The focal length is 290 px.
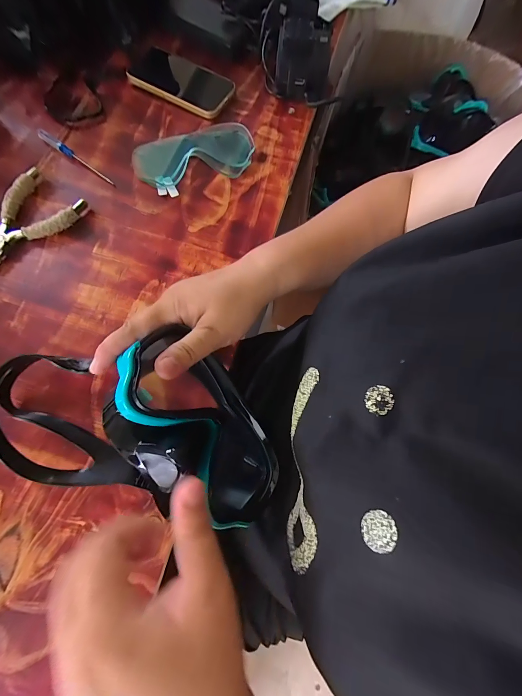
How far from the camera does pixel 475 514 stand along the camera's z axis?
122 mm

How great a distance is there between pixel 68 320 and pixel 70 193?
17.2 centimetres

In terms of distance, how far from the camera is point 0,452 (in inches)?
9.77

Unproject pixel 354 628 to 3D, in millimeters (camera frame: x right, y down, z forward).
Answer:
(42, 128, 133)

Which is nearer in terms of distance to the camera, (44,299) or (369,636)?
(369,636)

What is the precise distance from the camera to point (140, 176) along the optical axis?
1.245 ft

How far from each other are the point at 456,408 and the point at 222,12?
622 millimetres

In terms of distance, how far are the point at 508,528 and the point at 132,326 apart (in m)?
0.238

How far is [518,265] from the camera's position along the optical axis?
14.0cm

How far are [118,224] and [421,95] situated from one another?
0.886m

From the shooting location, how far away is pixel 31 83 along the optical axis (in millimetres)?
422

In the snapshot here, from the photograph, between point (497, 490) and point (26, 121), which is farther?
point (26, 121)

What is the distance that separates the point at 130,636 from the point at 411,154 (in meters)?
0.857

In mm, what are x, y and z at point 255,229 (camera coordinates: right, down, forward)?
(-6, -148, 364)

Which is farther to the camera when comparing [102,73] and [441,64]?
[441,64]

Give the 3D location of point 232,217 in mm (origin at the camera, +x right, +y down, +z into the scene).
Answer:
(-35, -164, 366)

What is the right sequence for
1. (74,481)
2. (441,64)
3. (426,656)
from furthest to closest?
1. (441,64)
2. (74,481)
3. (426,656)

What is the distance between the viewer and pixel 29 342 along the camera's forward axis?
30.9 cm

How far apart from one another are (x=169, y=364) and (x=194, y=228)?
22.5 cm

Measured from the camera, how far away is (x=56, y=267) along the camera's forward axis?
0.340 metres

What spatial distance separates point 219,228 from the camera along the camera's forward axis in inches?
14.22

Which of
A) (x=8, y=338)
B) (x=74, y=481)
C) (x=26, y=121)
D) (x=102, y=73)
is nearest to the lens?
(x=74, y=481)

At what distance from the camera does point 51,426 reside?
0.919 feet
